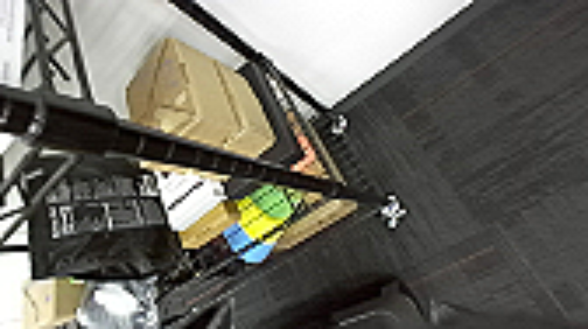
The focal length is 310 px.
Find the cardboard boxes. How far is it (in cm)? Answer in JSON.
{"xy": [197, 96], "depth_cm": 46.6}
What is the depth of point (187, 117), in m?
0.441
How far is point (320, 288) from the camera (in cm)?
111.7
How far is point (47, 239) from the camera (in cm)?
52.1
